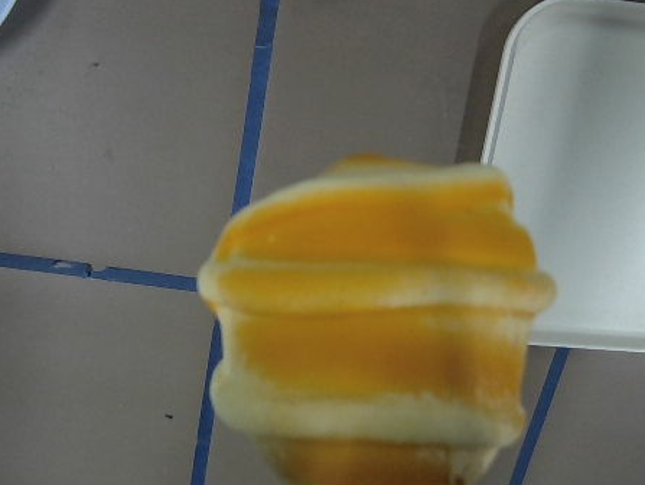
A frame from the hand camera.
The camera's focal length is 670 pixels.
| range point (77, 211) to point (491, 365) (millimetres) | 340 |
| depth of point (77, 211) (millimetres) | 411 |
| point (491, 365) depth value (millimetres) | 128 |
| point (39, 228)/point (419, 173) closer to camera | point (419, 173) |
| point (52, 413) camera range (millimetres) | 460 |
